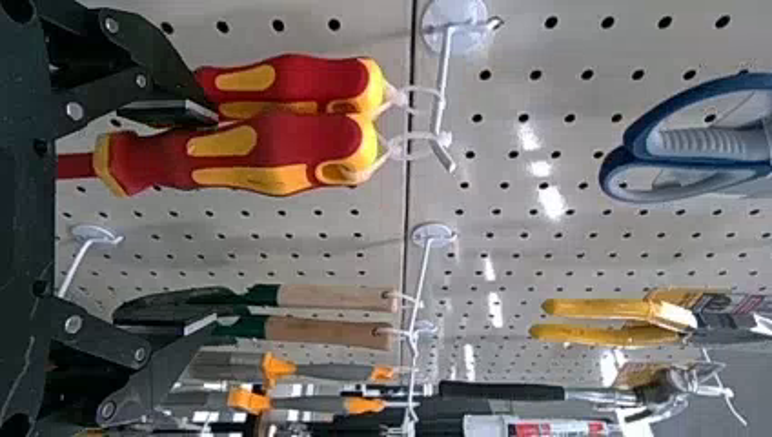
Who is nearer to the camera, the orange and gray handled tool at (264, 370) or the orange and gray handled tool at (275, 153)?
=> the orange and gray handled tool at (275, 153)
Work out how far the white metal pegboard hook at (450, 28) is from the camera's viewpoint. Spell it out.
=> twenty centimetres
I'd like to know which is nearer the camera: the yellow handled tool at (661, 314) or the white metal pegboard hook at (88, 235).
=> the yellow handled tool
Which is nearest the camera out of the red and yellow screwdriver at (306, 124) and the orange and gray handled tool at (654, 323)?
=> the red and yellow screwdriver
